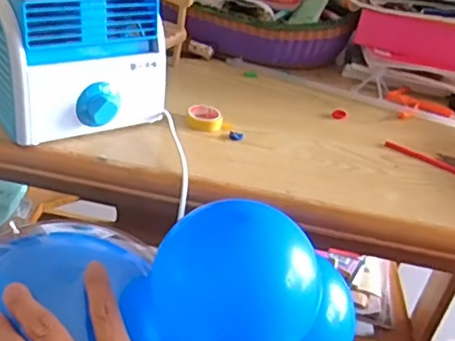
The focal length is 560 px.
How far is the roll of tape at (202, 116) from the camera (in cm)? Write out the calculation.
Opposite edges: (186, 118), (223, 118)
Physical size ≈ 4.7 cm
Apparent size = 223 - 186 = 37 px
Distance from the camera = focal length × physical size / apparent size = 560 × 4.7 / 37 = 71.1 cm
